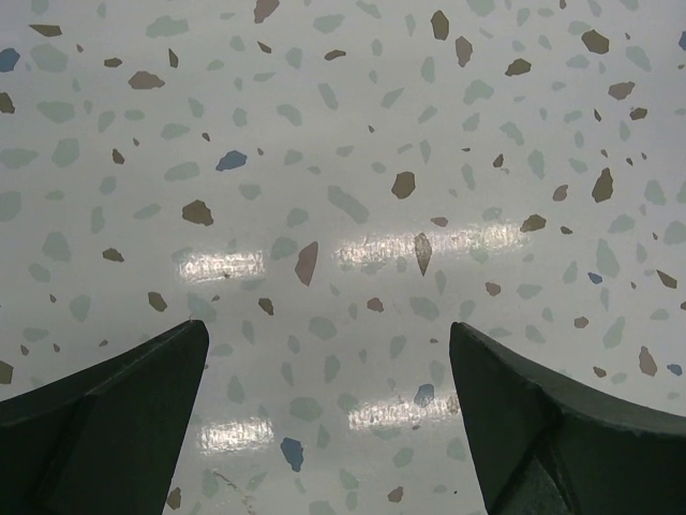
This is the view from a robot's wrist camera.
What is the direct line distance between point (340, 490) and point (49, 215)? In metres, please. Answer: 0.243 metres
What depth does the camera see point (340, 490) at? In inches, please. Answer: 10.1 inches
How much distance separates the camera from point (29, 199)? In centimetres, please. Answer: 24.7 centimetres
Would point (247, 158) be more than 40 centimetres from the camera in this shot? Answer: No
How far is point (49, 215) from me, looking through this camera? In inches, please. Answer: 9.8 inches
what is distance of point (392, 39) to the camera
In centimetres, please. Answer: 27.6 centimetres
